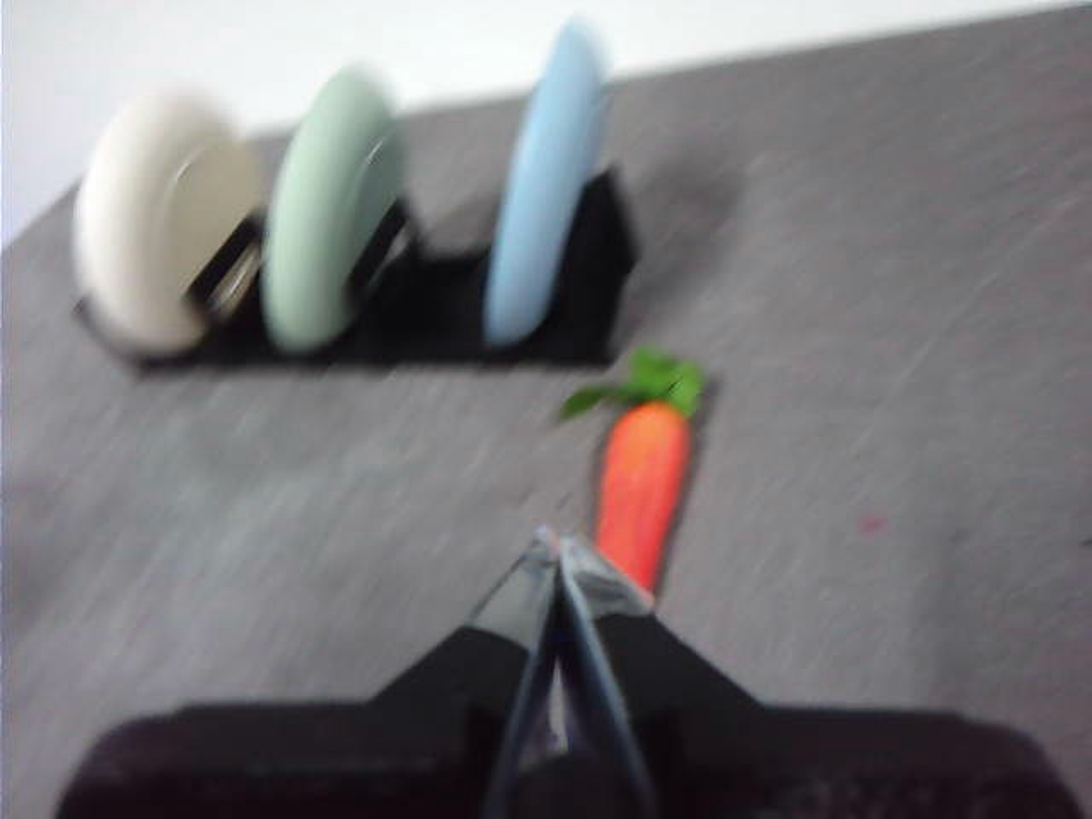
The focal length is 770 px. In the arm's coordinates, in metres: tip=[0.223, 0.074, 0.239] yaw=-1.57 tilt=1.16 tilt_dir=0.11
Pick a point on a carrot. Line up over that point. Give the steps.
Carrot: at (644, 487)
Spot straight below the gripper: below the picture
Error right in the picture: about -0.001 m
Error up in the picture: about 0.166 m
Picture right, in the arm's axes = (cos(yaw), sin(yaw)) = (cos(-1.57), sin(-1.57)) = (0.001, -1.000)
Picture up, in the arm's axes = (-sin(yaw), cos(yaw)) = (1.000, 0.001)
Move = error right * picture right + error up * picture up = -0.001 * (0.001, -1.000) + 0.166 * (1.000, 0.001) = (0.166, 0.001) m
New position = tip + move = (0.223, 0.074) + (0.166, 0.001) = (0.389, 0.075) m
Distance to move = sqrt(0.166^2 + 0.001^2) = 0.166 m
Lined up to begin with (within 0.02 m)? 0.166 >= 0.02, so no
